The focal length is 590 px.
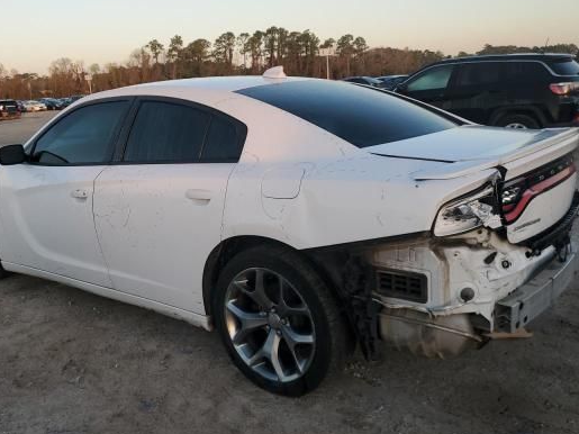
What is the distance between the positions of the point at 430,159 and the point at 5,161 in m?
3.13

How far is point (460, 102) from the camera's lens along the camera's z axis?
1068 centimetres

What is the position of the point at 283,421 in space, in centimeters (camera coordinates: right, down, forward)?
(-3, 98, 285)

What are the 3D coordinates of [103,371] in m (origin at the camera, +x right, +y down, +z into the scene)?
(-1.09, 0.91, 3.43)

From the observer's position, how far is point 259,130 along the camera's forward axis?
3069 mm

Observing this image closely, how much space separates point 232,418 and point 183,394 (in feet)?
1.27

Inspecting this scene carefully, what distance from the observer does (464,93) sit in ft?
34.9

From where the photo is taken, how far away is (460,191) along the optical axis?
7.80 feet

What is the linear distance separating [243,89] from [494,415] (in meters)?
2.16

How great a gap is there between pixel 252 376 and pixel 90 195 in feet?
5.11

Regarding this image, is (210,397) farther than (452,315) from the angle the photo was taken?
Yes

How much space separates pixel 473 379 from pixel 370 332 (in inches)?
32.3

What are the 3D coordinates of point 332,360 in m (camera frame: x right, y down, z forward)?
(0.20, 0.68, 2.81)

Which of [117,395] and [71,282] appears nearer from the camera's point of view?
[117,395]

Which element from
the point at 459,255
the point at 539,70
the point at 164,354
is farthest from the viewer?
the point at 539,70

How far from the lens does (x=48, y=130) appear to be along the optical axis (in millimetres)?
4266

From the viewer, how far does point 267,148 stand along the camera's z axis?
3003 millimetres

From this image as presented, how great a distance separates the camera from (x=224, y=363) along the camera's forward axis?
3455mm

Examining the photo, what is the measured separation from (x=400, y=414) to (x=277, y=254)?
0.97 metres

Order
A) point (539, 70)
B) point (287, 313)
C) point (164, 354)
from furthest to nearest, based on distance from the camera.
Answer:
point (539, 70) → point (164, 354) → point (287, 313)

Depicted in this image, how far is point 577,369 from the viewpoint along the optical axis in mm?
3187

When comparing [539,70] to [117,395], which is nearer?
[117,395]

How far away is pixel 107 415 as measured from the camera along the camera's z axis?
116 inches
